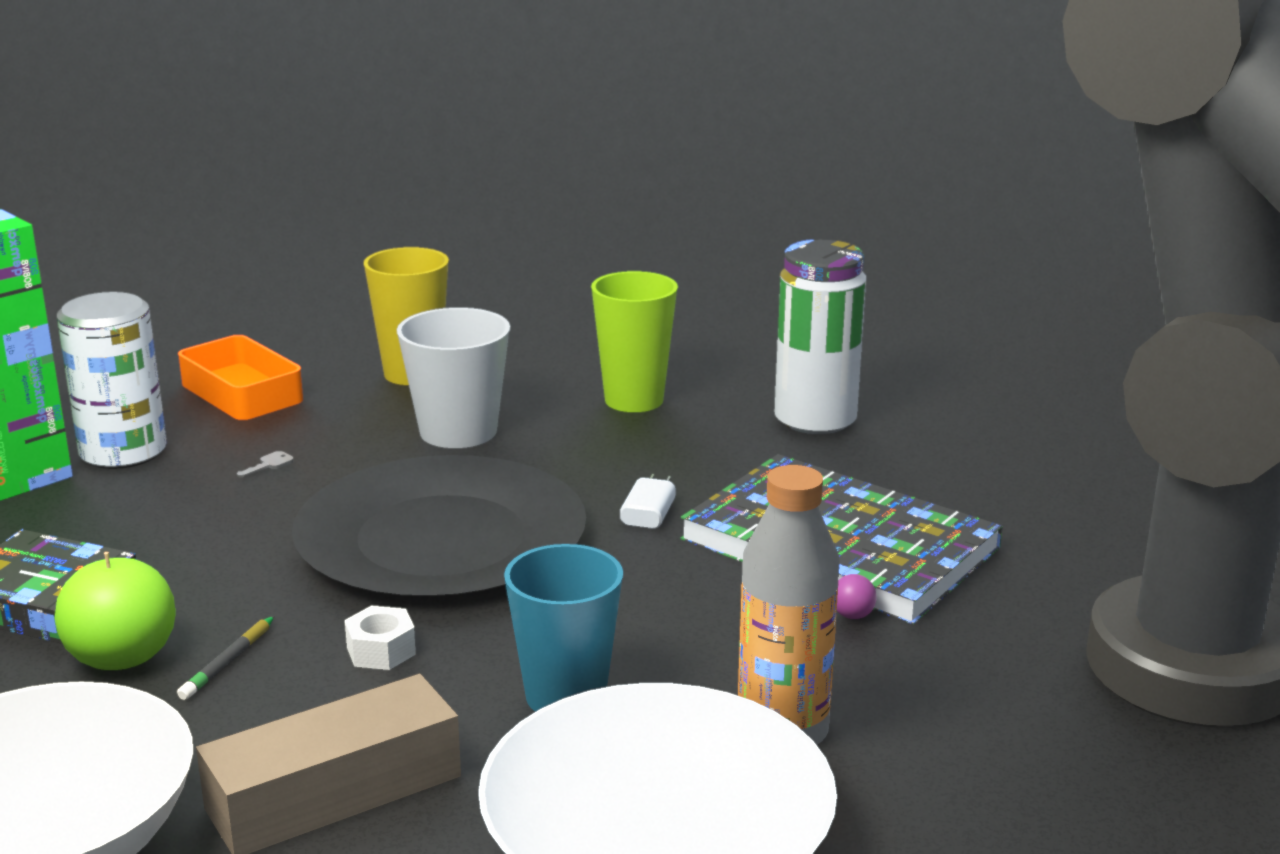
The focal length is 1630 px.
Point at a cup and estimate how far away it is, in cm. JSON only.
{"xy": [634, 337], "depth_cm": 130.9}
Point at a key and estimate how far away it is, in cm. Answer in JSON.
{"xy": [269, 462], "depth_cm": 125.1}
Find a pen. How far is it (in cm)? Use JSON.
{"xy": [224, 659], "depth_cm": 99.9}
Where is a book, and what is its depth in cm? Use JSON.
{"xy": [864, 534], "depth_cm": 112.2}
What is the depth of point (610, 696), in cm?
91.8
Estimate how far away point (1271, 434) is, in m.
0.87
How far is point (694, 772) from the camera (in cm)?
90.1
